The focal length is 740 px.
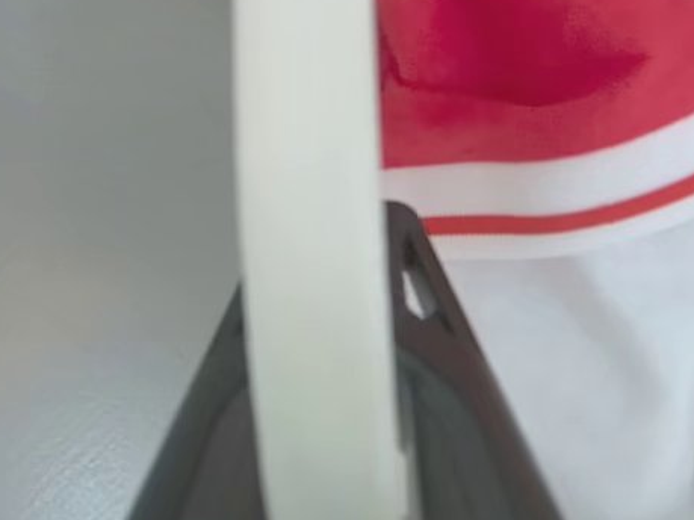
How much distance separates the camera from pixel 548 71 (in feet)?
0.427

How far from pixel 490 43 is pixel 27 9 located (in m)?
0.149

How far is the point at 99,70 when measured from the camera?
0.713ft

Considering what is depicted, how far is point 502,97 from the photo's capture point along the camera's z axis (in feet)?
0.443

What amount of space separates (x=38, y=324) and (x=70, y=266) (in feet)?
0.068

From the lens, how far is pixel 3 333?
0.742 ft

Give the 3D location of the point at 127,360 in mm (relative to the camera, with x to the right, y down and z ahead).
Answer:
(-70, 32, 236)

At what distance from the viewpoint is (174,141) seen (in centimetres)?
22.6

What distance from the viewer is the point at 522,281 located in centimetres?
13.3

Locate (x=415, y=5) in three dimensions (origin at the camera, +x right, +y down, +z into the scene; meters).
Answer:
(0.013, -0.049, 0.136)

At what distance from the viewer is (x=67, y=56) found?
0.215 metres

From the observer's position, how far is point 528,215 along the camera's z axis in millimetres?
128

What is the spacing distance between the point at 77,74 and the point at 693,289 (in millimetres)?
177

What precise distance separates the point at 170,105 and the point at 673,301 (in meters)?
0.155

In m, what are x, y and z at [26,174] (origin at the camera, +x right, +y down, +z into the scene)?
(-0.098, -0.026, 0.218)

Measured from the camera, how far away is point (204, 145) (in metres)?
0.228
